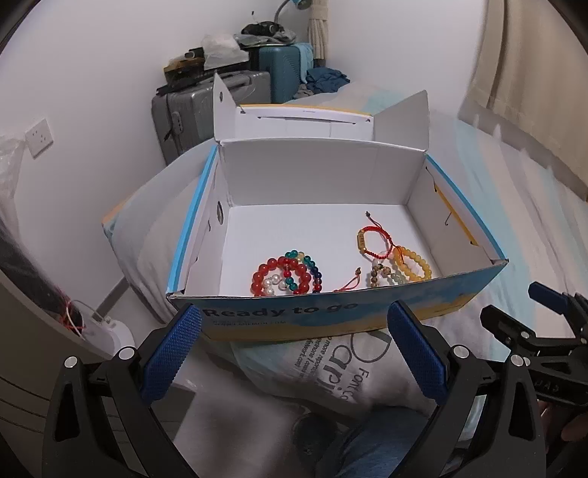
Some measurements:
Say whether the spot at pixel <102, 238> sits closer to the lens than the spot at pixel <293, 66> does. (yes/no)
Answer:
yes
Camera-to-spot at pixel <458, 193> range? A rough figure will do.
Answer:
262 millimetres
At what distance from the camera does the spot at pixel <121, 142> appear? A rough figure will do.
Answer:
614 millimetres
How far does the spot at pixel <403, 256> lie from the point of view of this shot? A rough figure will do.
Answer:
324 millimetres
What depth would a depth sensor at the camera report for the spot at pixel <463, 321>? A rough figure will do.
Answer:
256 millimetres
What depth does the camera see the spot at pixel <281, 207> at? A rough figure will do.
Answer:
387 millimetres
